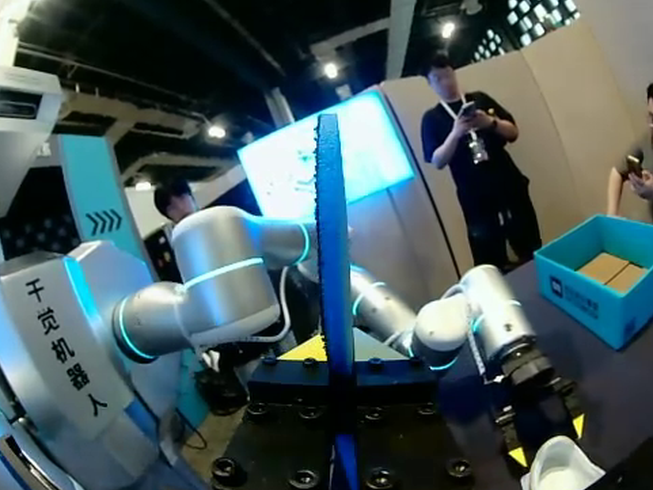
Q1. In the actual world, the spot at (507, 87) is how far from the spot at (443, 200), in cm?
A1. 119.9 cm.

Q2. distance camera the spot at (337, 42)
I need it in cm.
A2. 425.7 cm.

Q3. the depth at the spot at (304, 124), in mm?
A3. 1795 mm.

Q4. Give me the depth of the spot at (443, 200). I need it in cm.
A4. 186.4 cm.

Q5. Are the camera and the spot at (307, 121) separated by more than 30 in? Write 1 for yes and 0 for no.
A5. 1

